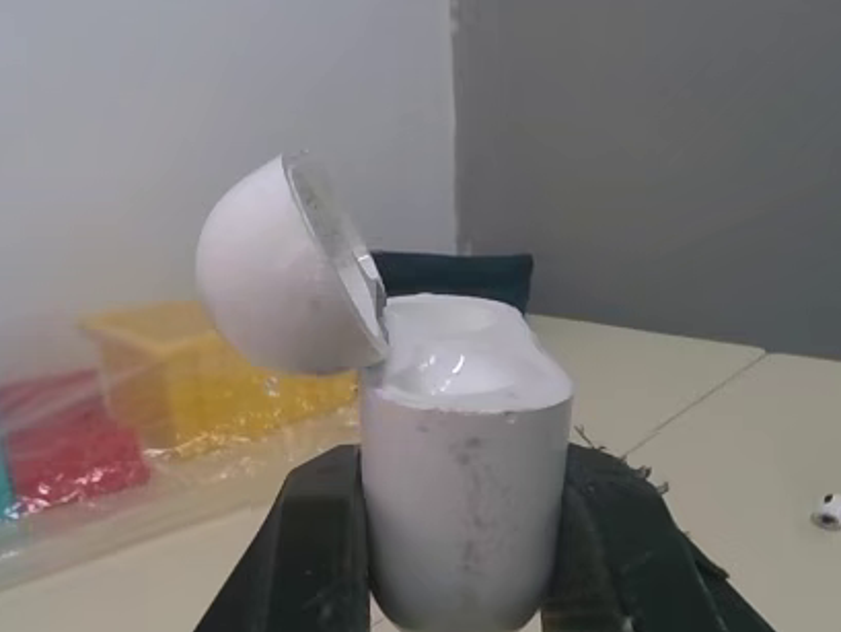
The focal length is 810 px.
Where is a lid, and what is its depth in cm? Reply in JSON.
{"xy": [280, 291], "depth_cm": 7.1}
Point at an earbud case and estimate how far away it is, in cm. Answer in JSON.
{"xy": [463, 490], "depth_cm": 7.4}
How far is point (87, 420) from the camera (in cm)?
48.4
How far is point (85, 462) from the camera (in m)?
0.448
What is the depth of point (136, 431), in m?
0.473
